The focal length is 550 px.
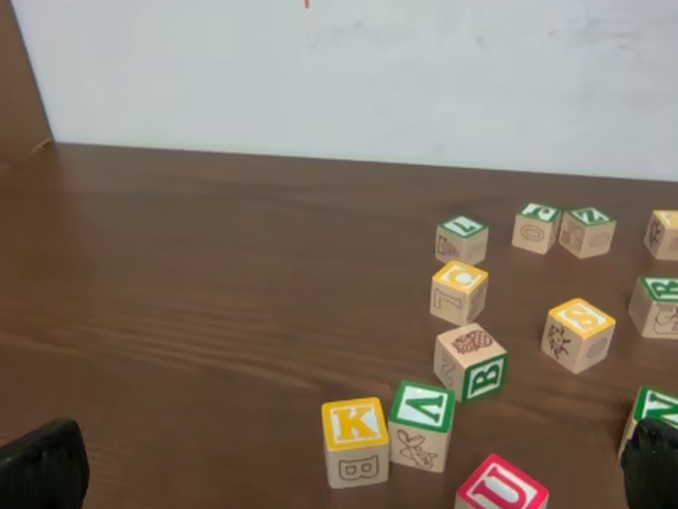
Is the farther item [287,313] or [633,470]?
[287,313]

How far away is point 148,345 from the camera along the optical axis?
14.63 inches

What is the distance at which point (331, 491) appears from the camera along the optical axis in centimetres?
27.3

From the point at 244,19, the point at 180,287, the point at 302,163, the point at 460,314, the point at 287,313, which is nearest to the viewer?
the point at 460,314

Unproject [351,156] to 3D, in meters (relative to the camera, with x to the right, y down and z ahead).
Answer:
(0.015, -0.112, 0.635)

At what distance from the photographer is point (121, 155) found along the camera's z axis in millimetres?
672

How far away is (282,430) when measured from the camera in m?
0.31

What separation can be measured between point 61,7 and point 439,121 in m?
0.44

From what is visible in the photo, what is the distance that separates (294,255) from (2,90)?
43.8cm

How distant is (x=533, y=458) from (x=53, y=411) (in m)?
0.27

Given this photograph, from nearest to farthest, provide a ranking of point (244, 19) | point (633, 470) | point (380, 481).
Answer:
point (633, 470), point (380, 481), point (244, 19)

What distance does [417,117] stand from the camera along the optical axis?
0.59m

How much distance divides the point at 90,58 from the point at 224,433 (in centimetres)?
52.3

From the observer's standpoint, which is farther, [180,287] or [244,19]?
[244,19]

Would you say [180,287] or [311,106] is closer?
[180,287]

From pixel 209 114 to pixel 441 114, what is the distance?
0.27 meters

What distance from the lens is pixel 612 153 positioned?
567 millimetres

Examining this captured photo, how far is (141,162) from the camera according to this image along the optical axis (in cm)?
65.4

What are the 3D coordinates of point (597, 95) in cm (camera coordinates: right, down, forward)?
(25.8, -15.8, 54.1)

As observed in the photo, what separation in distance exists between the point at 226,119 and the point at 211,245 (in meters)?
0.22

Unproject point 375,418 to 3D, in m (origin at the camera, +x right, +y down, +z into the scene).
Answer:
(0.018, 0.081, 0.273)

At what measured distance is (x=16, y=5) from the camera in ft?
2.09

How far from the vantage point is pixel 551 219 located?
17.27 inches
